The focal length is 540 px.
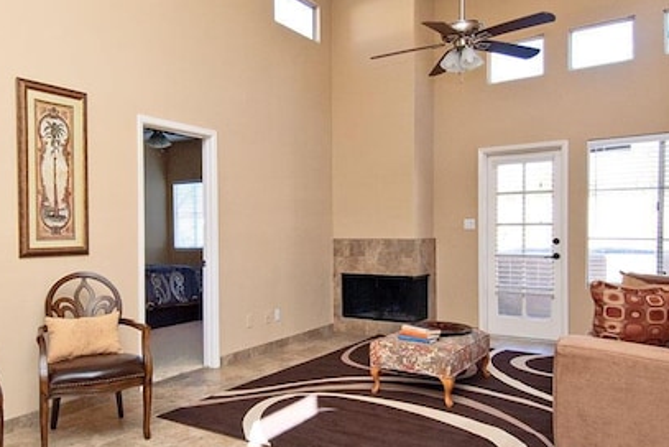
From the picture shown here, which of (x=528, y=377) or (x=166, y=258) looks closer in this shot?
(x=528, y=377)

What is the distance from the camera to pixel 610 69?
5.87 metres

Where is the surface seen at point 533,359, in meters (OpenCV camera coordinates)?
(1.91, 1.32, 5.39)

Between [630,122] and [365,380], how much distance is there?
12.4 ft

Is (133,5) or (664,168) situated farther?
(664,168)

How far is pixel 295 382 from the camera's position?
454 centimetres

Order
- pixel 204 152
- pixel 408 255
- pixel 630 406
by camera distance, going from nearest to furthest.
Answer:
1. pixel 630 406
2. pixel 204 152
3. pixel 408 255

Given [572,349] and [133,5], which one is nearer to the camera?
[572,349]

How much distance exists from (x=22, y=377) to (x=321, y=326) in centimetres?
368

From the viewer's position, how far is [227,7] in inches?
205

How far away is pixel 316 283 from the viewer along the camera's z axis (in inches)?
256

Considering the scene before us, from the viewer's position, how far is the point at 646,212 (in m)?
5.69

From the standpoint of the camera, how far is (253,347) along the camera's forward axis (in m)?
5.49

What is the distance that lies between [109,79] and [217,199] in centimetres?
147

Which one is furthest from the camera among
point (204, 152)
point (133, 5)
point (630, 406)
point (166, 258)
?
point (166, 258)

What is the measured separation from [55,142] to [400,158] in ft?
12.7

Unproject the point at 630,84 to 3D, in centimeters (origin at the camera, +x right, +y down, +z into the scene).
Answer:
(297, -140, 577)

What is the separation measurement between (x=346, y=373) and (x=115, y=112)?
2.92 meters

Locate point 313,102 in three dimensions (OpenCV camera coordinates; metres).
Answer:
(-0.27, -1.43, 6.49)

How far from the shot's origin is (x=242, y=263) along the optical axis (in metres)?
5.36

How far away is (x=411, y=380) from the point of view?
4.58 m

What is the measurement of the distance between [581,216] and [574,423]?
11.6ft

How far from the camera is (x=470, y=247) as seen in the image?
21.6 ft
